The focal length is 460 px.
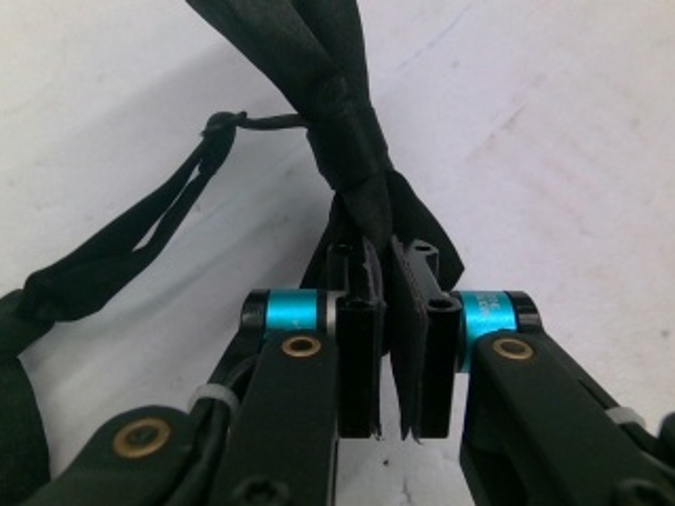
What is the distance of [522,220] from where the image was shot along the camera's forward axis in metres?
0.145

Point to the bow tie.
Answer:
(349,138)

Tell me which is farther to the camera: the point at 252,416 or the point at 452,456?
the point at 452,456

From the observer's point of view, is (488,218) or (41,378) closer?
(41,378)

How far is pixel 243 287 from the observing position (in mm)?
127

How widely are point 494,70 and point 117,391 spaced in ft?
0.510

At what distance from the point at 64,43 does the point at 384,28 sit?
0.342ft

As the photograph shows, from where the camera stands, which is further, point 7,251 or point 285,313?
point 7,251

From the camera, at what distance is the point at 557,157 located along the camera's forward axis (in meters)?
0.153

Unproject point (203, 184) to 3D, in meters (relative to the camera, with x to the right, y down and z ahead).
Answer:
(-0.039, -0.020, 0.134)

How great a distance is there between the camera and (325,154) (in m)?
0.100

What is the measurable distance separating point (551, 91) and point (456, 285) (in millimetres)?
85

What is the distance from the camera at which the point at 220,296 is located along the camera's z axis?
12.6 centimetres

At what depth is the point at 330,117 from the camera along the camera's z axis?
3.77 inches

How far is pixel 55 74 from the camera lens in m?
0.138

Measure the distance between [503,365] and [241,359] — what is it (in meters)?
0.042

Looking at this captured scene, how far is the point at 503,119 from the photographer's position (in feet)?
0.507

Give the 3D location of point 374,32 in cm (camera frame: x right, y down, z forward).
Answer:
(1.3, -7.6, 15.8)
